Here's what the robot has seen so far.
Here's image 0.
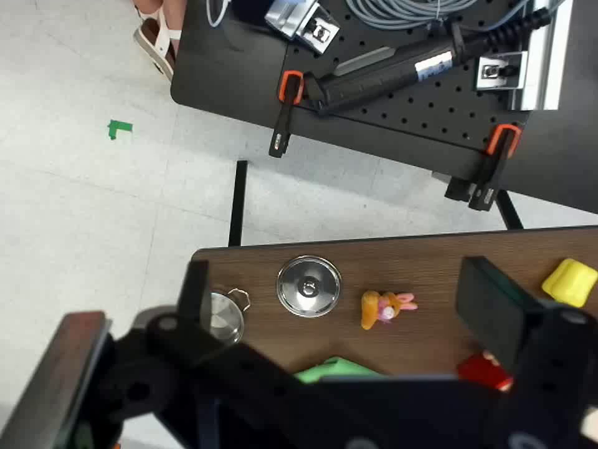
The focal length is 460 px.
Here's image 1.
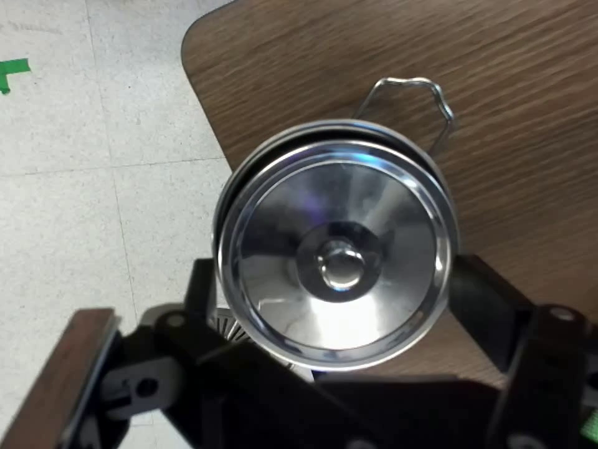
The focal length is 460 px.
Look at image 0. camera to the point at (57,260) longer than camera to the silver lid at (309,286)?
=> yes
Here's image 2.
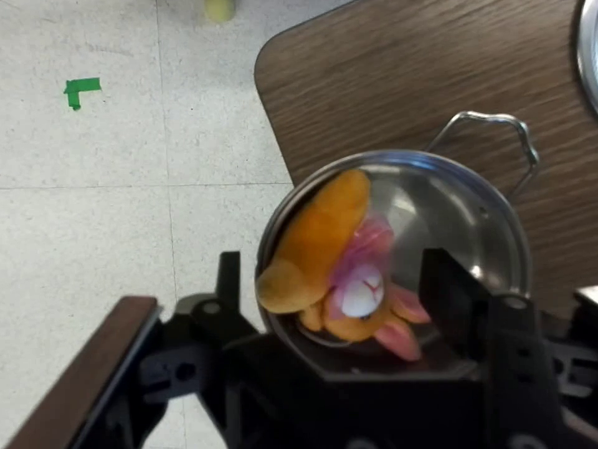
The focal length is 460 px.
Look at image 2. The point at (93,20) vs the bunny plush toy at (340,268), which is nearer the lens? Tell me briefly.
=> It's the bunny plush toy at (340,268).
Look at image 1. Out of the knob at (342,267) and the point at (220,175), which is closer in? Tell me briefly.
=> The knob at (342,267) is nearer the lens.
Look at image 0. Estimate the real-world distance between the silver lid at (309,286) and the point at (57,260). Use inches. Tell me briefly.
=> approx 44.4 in
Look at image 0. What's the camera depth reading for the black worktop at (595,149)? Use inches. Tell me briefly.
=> Looks like 24.5 in.
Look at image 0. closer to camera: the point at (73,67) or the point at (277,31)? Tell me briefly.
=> The point at (277,31) is closer to the camera.
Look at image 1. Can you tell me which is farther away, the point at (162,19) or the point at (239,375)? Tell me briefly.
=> The farther one is the point at (162,19).
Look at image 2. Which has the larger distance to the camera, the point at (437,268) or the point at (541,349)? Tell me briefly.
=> Looks like the point at (437,268).
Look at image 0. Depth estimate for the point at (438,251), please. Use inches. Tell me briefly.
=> About 26.8 in from the camera.
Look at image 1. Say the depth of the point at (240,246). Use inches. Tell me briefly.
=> Somewhere near 6.6 in.
